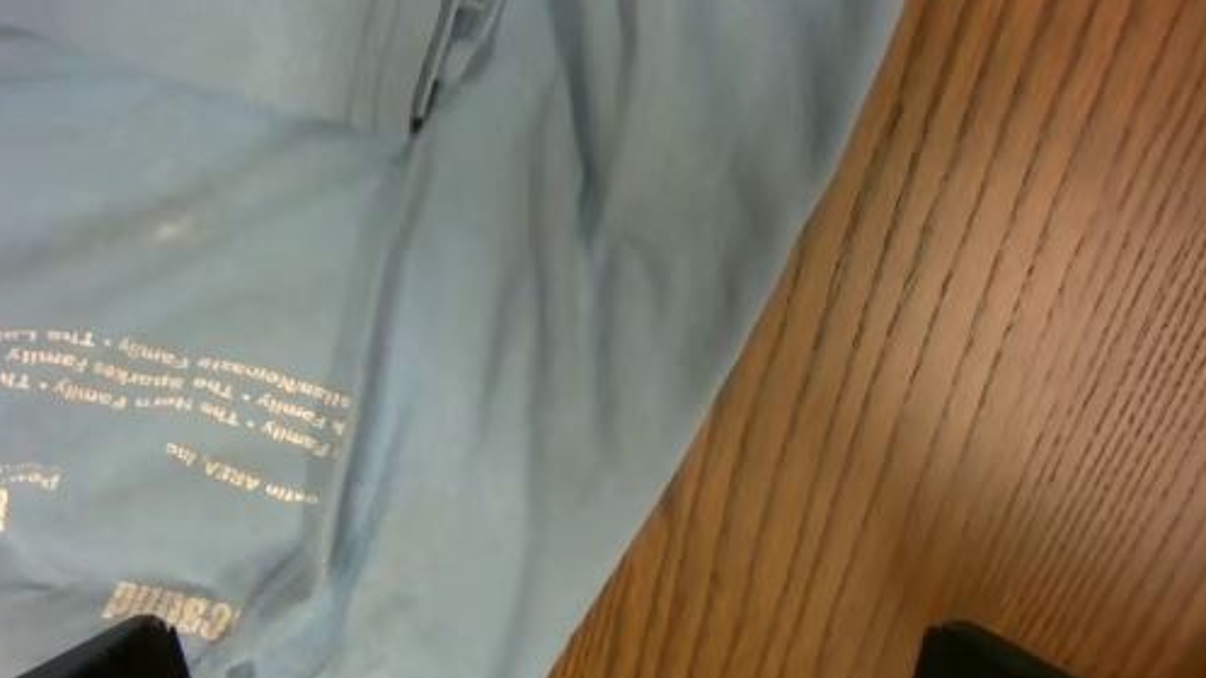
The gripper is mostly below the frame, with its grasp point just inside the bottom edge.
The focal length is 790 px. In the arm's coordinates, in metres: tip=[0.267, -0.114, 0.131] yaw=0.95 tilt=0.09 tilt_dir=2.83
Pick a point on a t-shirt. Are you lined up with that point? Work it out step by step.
T-shirt: pixel (255, 366)
Spot straight below the gripper: (564, 330)
Offset right in the image ≈ -0.093 m
Offset up in the image ≈ -0.013 m
Image right, in the arm's axes = (cos(yaw), sin(yaw)) = (cos(0.95), sin(0.95)) = (0.582, 0.813)
Image up, in the arm's axes = (-sin(yaw), cos(yaw)) = (-0.813, 0.582)
Move = offset right × image right + offset up × image up = -0.093 × (0.582, 0.813) + (-0.013) × (-0.813, 0.582) = (-0.044, -0.083) m
Target = tip + move = (0.267, -0.114) + (-0.044, -0.083) = (0.223, -0.197) m
Distance to move = √((-0.044)² + (-0.083)²) = 0.094 m
Lined up (within 0.02 m)? 0.094 ≥ 0.02, so no
